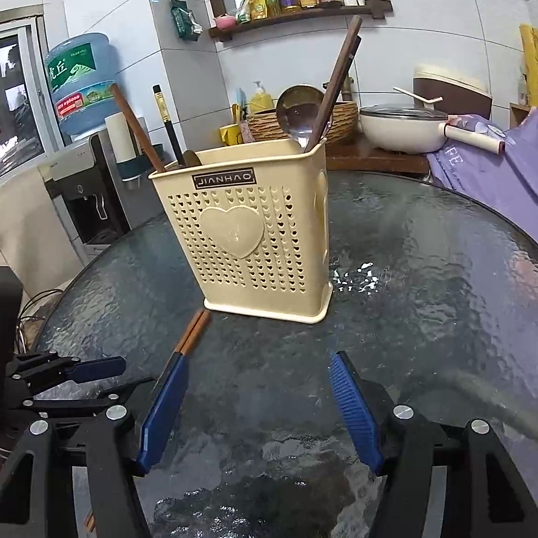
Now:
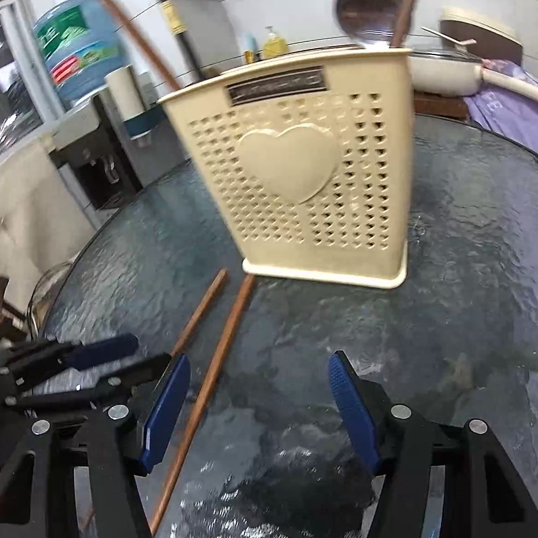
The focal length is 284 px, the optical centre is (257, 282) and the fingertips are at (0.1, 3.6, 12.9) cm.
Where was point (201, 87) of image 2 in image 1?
[176, 173]
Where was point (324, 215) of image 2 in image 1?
[258, 268]
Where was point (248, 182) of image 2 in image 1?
[206, 241]
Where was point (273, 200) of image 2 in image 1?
[223, 255]
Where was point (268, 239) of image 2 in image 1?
[221, 283]
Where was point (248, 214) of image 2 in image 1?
[206, 264]
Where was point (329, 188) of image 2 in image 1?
[260, 248]
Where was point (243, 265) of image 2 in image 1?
[205, 302]
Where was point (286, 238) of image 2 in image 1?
[233, 283]
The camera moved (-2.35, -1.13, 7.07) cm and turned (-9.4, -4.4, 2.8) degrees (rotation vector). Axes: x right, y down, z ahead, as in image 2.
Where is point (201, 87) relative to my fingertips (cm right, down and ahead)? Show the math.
Match in image 1: (176, 173)
Lens distortion: too large to triangulate
Estimated depth ≈ 12.3 cm
Right of the camera ≈ -3.0 cm
Down from the camera ≈ -10.4 cm
From the fingertips = (right, down, depth) − fingertips = (-3.0, -10.4, 12.3) − (0.1, 3.6, 12.9) = (-3.1, -14.0, -0.6) cm
Between the fingers? no
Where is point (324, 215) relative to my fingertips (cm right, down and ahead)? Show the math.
Match in image 1: (258, 268)
Lens distortion: small
Corrected for the turn = (258, 268) rotated by (9.4, 4.4, -2.8) degrees = (278, 220)
Disparity in x = 278 − 324 = -46 px
Pixels from centre = 278 − 257 = 21 px
Depth = (focal length × move right − pixels from centre × move ahead) ÷ disparity = (284 × (-2.35) − 21 × 7.07) ÷ (-46) = (-667.4 − 148.47) ÷ (-46) = -815.87 ÷ (-46) = 17.7 cm
Right of the camera ≈ 4.3 cm
Down from the camera ≈ -4.3 cm
From the fingertips = (right, down, depth) − fingertips = (4.3, -4.3, 17.7) − (0.1, 3.6, 12.9) = (4.2, -7.9, 4.8) cm
Between the fingers? no
